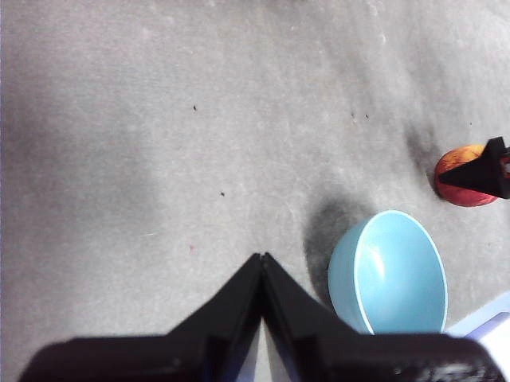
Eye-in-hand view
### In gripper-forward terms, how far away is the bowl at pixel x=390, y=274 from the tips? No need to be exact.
Estimated 21 cm.

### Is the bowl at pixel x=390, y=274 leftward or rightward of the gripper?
The answer is right.

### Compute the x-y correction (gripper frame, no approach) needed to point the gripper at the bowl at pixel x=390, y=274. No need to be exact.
Move the gripper 13 cm right and 13 cm down.

